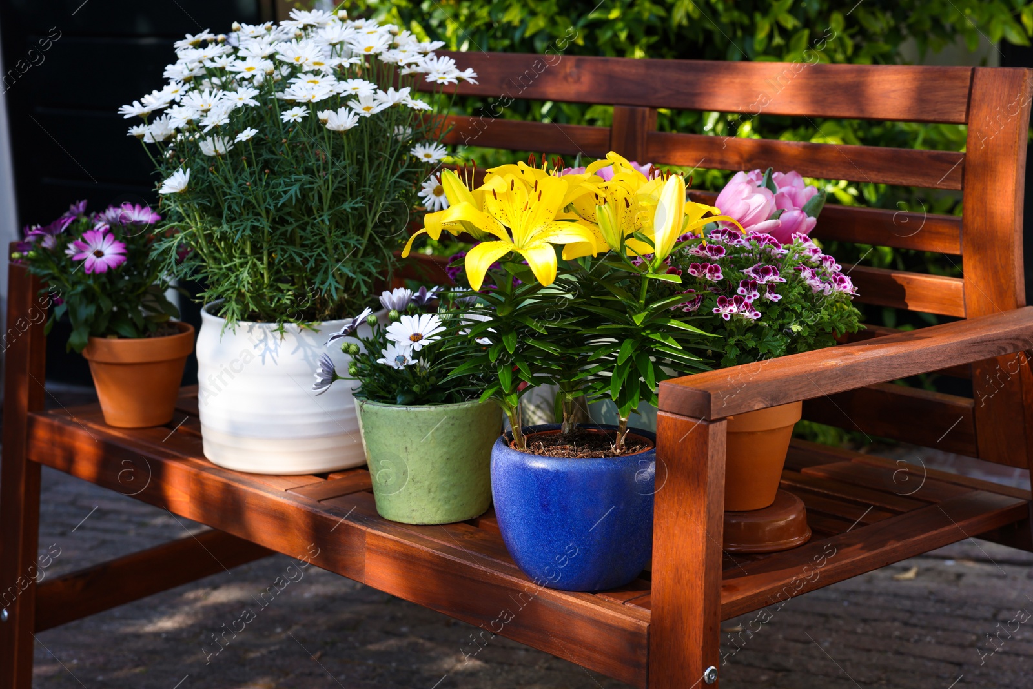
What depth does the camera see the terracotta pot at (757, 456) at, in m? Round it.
1.91 m.

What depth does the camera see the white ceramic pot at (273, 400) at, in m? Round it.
2.09 m.

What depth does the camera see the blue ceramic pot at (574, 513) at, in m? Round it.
1.73 m.

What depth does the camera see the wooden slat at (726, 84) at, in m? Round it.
2.28 m.

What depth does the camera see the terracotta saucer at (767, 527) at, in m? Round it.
1.91 m.

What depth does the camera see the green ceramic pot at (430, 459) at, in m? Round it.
1.93 m.

